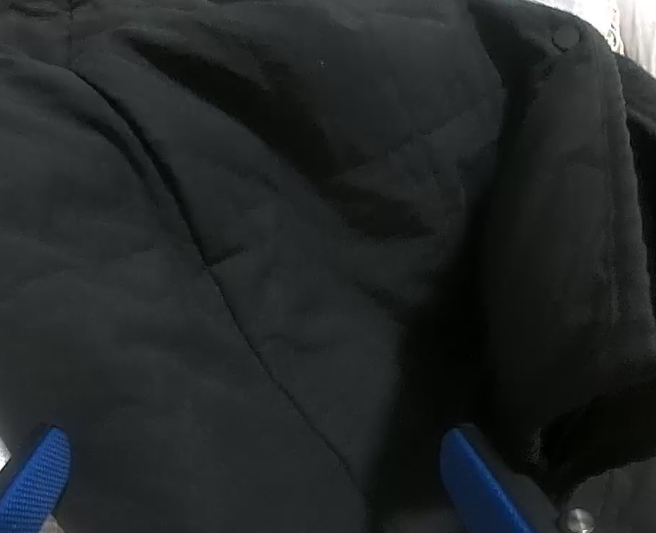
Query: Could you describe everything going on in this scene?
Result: A dark, nearly black piece of clothing with stitched seams fills most of the view, with a folded flap on the right side. Two blue-tipped gripper fingers reach in from the bottom edge. Small patches of a lighter background show at the corners.
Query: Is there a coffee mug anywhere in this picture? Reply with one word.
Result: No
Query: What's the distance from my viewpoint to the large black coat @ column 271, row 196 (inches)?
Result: 6.1 inches.
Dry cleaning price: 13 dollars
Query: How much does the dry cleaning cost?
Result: The dry cleaning costs 13 dollars.
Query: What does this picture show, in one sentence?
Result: It shows a gripper with blue fingertips positioned over a dark, seamed garment.
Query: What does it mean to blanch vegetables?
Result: Boil briefly, then chill in ice water
